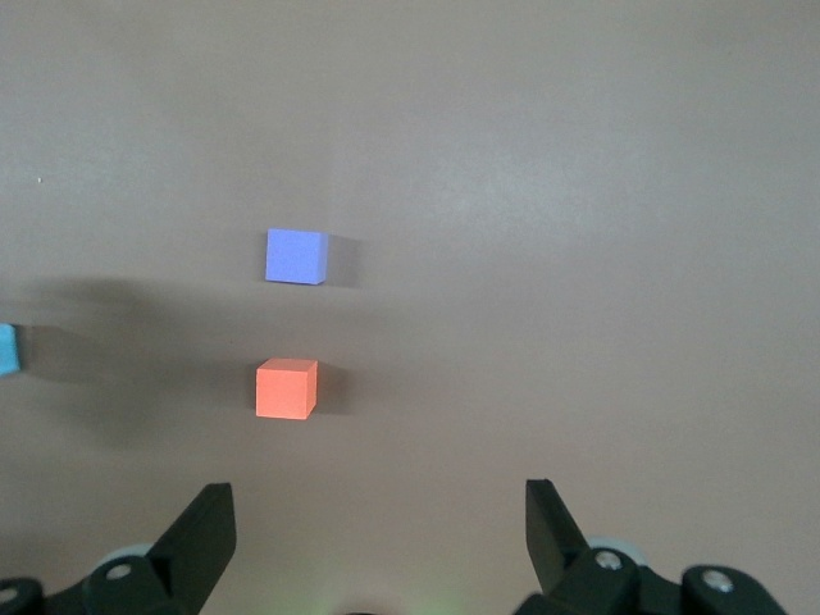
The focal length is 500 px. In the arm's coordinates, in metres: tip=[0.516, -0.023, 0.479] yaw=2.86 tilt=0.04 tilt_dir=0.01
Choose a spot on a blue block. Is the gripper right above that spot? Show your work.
Blue block: at (297, 253)
Going straight down, the gripper lands at: (415, 308)
Offset right in the image ≈ -0.133 m
Offset up in the image ≈ 0.074 m
Image right, in the arm's axes = (cos(yaw), sin(yaw)) = (cos(2.86), sin(2.86)) = (-0.961, 0.278)
Image up, in the arm's axes = (-sin(yaw), cos(yaw)) = (-0.278, -0.961)
Move = offset right * image right + offset up * image up = -0.133 * (-0.961, 0.278) + 0.074 * (-0.278, -0.961) = (0.107, -0.108) m
Goal = tip + move = (0.516, -0.023) + (0.107, -0.108) = (0.623, -0.131) m
Length of the move = sqrt(0.107^2 + (-0.108)^2) = 0.152 m
Lined up (within 0.02 m)? 0.152 >= 0.02, so no
